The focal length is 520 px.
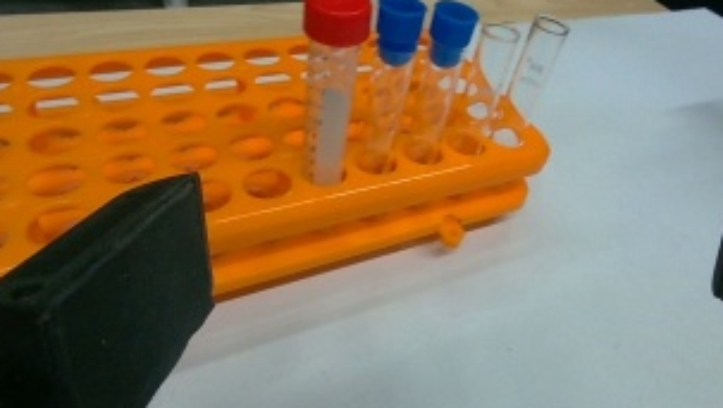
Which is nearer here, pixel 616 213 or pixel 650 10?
pixel 616 213

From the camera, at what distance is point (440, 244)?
9.87 inches

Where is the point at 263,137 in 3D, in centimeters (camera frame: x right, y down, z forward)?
(-4.0, -2.8, 22.1)

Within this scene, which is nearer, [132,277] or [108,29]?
[132,277]

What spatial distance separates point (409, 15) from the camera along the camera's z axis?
0.532 ft

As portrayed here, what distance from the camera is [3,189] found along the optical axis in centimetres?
18.8

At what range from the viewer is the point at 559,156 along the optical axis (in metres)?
0.312

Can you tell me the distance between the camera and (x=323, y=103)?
0.577 feet

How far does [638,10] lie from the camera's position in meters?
0.558

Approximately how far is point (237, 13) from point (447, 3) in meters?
0.301

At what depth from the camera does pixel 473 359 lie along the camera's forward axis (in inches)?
8.26

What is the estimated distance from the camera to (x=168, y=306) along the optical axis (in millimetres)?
79

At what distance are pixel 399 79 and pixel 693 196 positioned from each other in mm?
227

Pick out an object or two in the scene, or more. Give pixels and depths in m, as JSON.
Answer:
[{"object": "orange rack", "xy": [84, 139], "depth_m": 0.208}]

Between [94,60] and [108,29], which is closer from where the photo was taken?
[94,60]

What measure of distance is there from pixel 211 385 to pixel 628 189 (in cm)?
24.8

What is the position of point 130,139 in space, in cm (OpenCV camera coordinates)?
(-9.1, -2.6, 21.3)
